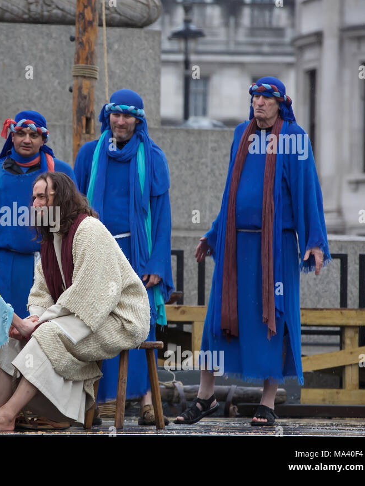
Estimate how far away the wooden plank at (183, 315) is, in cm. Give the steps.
Edge pixels: (165, 313), (205, 314)
Real size ≈ 33.9 cm
Apparent size = √((205 − 165)² + (314 − 313)²) = 40 px
Focal length ≈ 1120 px
Depth = focal length × real size / apparent size = 1120 × 33.9 / 40 = 949.2 cm
